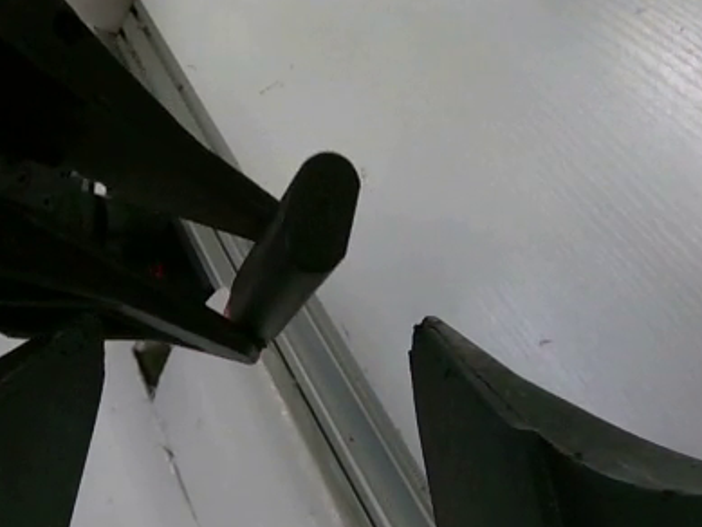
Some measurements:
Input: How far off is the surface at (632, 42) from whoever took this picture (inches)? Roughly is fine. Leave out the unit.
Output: 14
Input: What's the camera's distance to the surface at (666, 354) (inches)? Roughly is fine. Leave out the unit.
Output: 13
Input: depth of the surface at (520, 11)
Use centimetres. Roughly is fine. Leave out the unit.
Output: 39
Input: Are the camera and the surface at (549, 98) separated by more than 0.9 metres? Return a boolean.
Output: false
